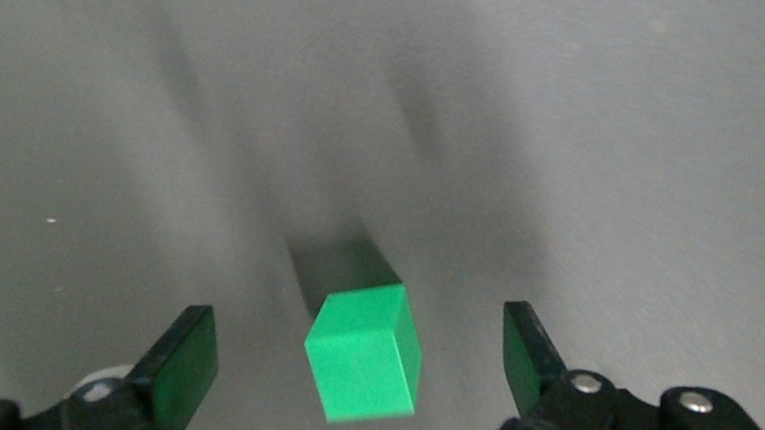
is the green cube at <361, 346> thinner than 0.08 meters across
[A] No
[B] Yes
[B] Yes

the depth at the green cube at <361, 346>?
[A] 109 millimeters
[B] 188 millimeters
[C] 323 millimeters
[B] 188 millimeters

